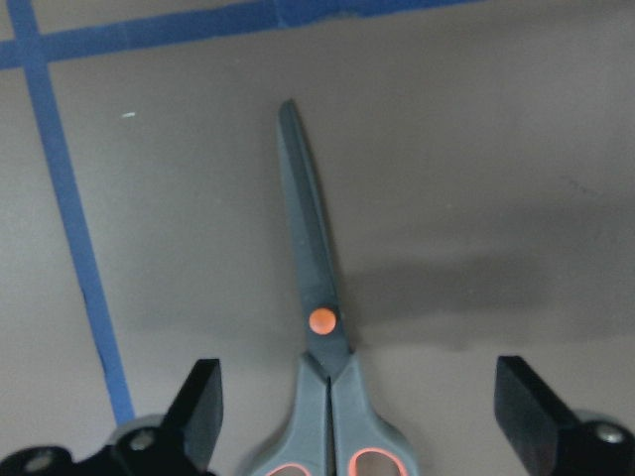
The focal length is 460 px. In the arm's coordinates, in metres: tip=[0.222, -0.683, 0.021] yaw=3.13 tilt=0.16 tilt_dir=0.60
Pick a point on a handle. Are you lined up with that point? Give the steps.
Handle: pixel (362, 433)
Going straight down, the gripper lands at: (358, 378)
Gap right in the image ≈ 0.001 m
Gap up in the image ≈ -0.022 m
Image right, in the arm's axes = (cos(yaw), sin(yaw)) = (cos(3.13), sin(3.13)) = (-1.000, 0.012)
Image up, in the arm's axes = (-sin(yaw), cos(yaw)) = (-0.012, -1.000)
Move = gap right × image right + gap up × image up = 0.001 × (-1.000, 0.012) + (-0.022) × (-0.012, -1.000) = (-0.001, 0.022) m
New position = tip + move = (0.222, -0.683) + (-0.001, 0.022) = (0.221, -0.661) m
Distance to move = √((-0.001)² + 0.022²) = 0.022 m
Lined up (within 0.02 m)? 0.022 ≥ 0.02, so no
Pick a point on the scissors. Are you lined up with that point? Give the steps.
Scissors: pixel (335, 425)
Going straight down, the gripper lands at: (358, 378)
Gap right in the image ≈ -0.009 m
Gap up in the image ≈ -0.021 m
Image right, in the arm's axes = (cos(yaw), sin(yaw)) = (cos(3.13), sin(3.13)) = (-1.000, 0.012)
Image up, in the arm's axes = (-sin(yaw), cos(yaw)) = (-0.012, -1.000)
Move = gap right × image right + gap up × image up = -0.009 × (-1.000, 0.012) + (-0.021) × (-0.012, -1.000) = (0.009, 0.021) m
New position = tip + move = (0.222, -0.683) + (0.009, 0.021) = (0.231, -0.662) m
Distance to move = √(0.009² + 0.021²) = 0.023 m
Lined up (within 0.02 m)? 0.023 ≥ 0.02, so no
